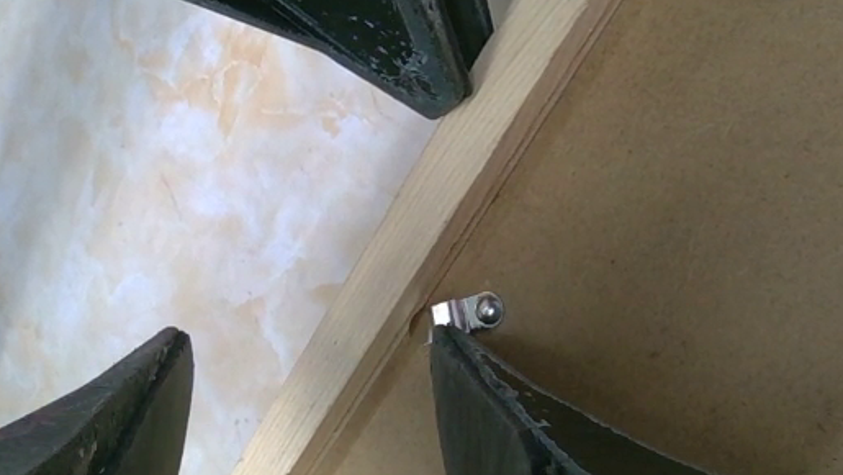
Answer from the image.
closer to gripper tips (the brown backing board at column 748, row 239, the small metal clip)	the small metal clip
